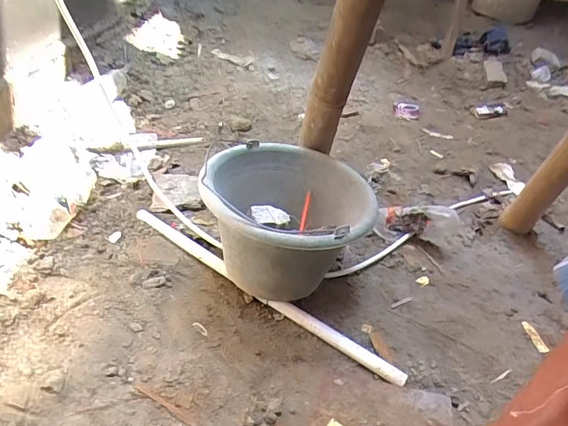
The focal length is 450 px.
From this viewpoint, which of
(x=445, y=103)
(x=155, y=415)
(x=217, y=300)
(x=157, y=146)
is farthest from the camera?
(x=445, y=103)

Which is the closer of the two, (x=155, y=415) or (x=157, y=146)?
(x=155, y=415)

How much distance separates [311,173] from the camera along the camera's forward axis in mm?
748

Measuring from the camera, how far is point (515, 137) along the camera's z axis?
3.872 ft

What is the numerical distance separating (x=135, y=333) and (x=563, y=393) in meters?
0.51

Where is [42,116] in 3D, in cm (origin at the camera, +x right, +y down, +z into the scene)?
(-51.1, -20.4, 94.7)

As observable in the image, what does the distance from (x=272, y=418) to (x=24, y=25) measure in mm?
886

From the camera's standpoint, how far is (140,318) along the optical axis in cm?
64.9

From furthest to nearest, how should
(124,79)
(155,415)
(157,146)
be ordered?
1. (124,79)
2. (157,146)
3. (155,415)

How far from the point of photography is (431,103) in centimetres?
131.2

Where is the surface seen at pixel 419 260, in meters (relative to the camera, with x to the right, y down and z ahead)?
(0.242, 0.085, 0.796)

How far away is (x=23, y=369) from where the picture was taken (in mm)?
567

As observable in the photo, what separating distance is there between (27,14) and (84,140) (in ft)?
0.91

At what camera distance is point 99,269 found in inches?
27.80

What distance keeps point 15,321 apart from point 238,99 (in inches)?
28.91

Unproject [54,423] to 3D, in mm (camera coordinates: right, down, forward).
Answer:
(-267, 245, 521)

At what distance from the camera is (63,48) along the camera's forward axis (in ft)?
3.31

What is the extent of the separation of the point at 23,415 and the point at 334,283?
0.46 metres

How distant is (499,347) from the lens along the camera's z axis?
66.9cm

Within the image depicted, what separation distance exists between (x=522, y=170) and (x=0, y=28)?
3.752 ft

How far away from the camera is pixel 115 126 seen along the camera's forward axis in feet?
3.17

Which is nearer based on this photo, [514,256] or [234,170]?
[234,170]

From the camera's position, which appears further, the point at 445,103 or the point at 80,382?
the point at 445,103
